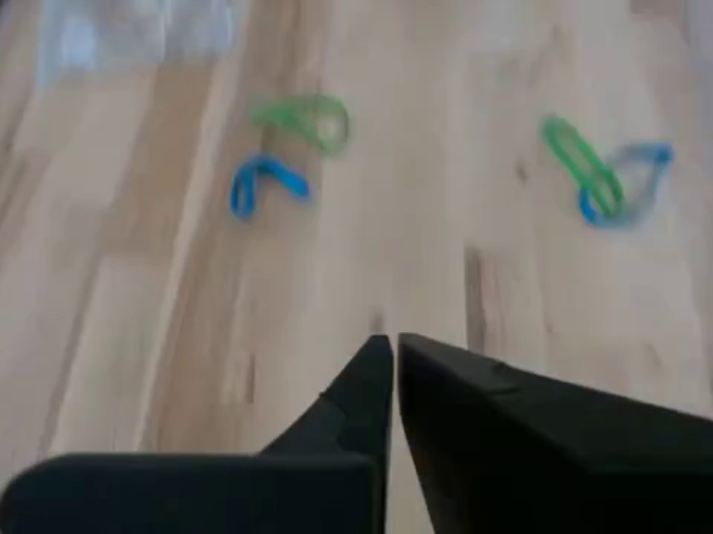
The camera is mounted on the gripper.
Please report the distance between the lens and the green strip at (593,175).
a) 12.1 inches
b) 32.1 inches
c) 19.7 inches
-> a
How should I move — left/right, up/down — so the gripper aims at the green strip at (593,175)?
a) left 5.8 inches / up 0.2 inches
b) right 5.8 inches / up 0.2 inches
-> b
